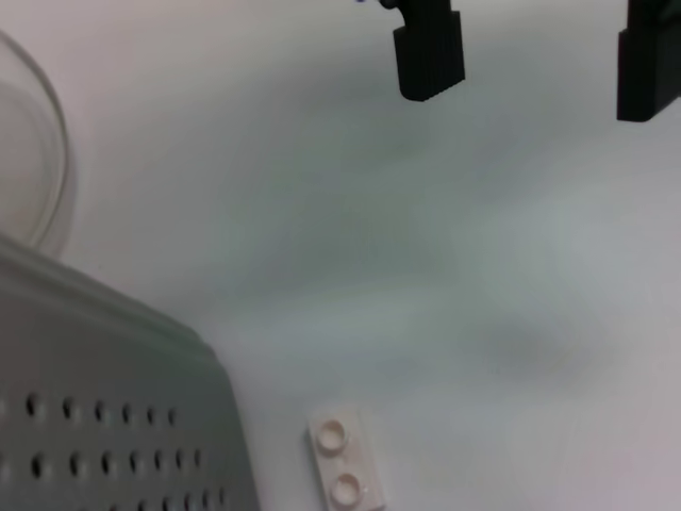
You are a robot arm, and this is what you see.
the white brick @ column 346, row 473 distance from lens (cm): 18.9
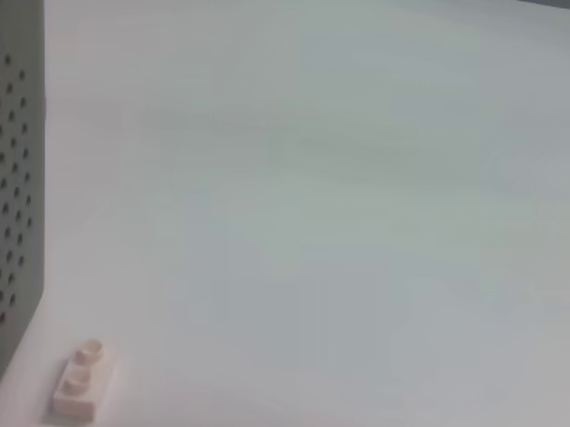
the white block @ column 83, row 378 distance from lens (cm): 32.4
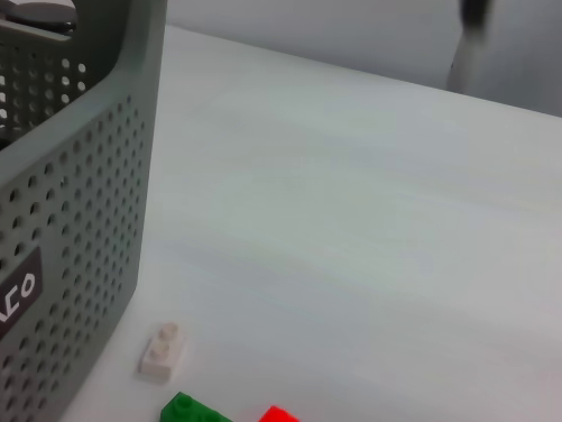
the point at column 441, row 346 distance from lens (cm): 40.3
